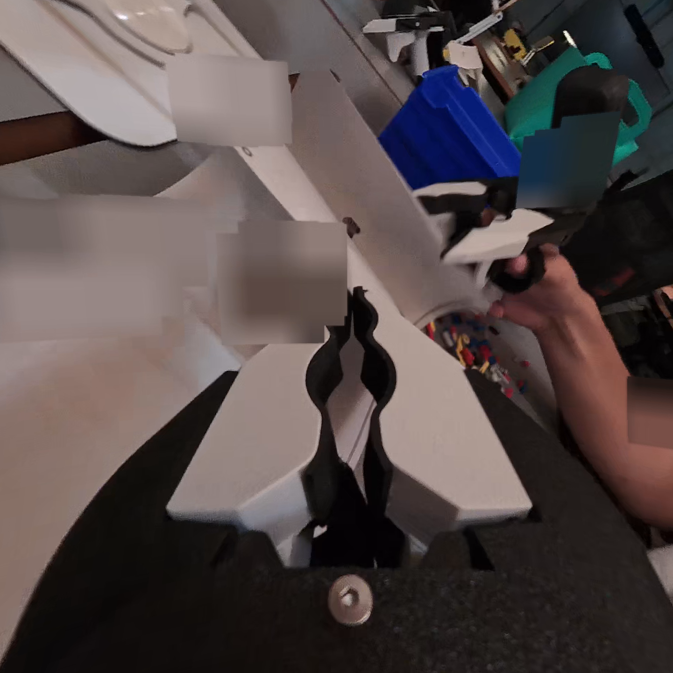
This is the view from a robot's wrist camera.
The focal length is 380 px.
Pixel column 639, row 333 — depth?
approximately 340.7 cm
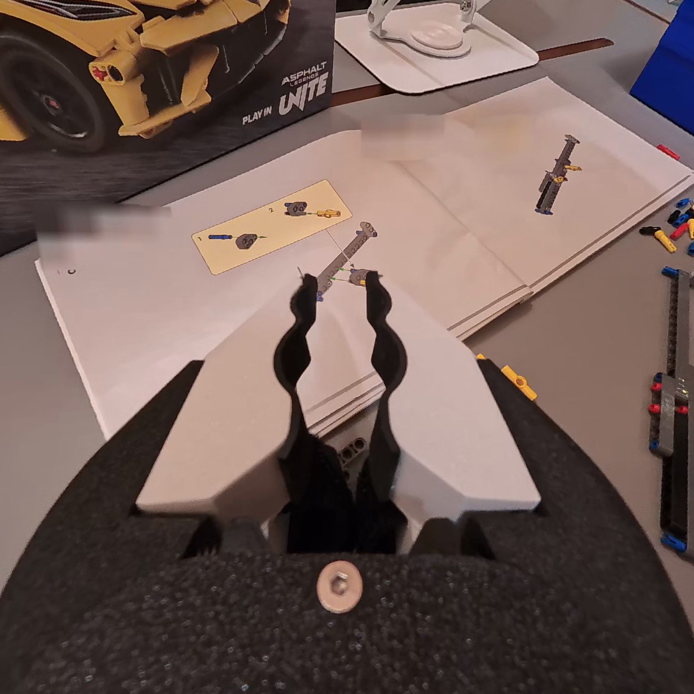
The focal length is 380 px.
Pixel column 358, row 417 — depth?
approximately 21.3 cm
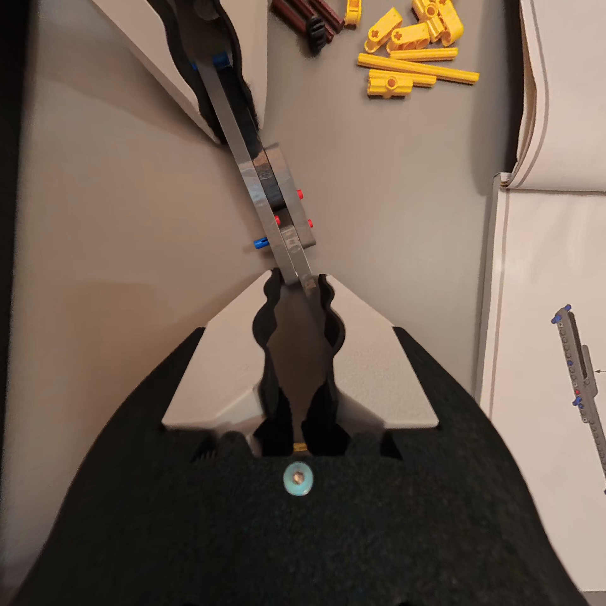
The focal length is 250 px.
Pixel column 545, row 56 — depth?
approximately 13.3 cm
